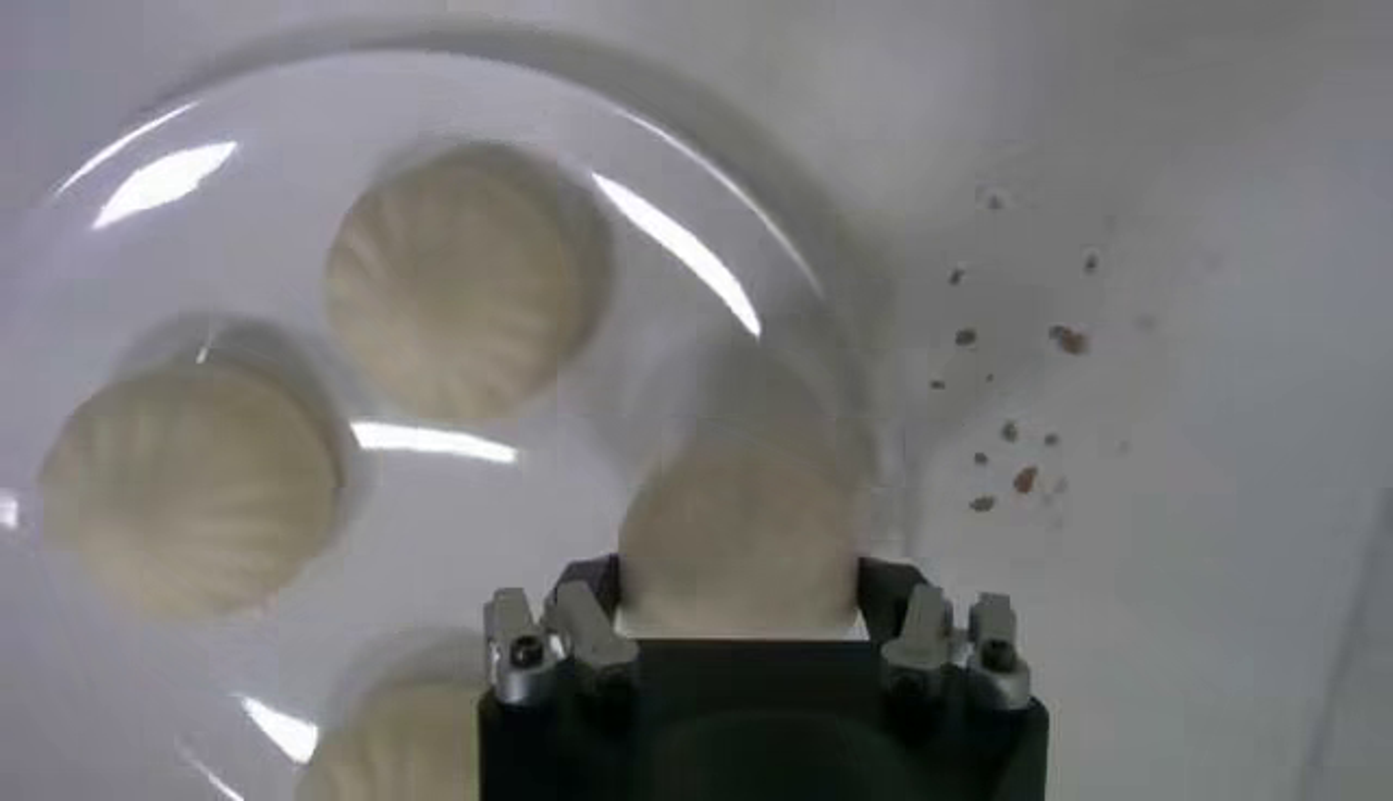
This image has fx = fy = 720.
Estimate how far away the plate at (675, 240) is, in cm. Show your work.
Real size ≈ 20.0 cm
Opposite edges: (172, 104), (478, 636)
Size in the image = √((478 - 172)² + (636 - 104)²) = 614 px
Depth = focal length × real size / size in the image = 720 × 20.0 / 614 = 23.5 cm
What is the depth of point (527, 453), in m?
0.259
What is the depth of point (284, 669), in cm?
25.9
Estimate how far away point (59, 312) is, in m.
0.230
